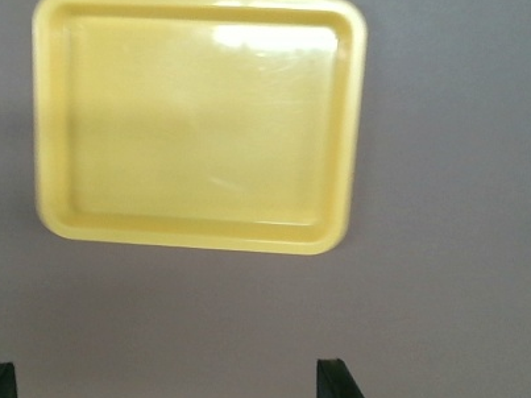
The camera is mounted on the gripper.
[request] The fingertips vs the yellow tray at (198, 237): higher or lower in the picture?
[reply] Lower.
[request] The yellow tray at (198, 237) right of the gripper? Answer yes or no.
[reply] Yes.
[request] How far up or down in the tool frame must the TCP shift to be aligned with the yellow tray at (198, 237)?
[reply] 0.044 m down.
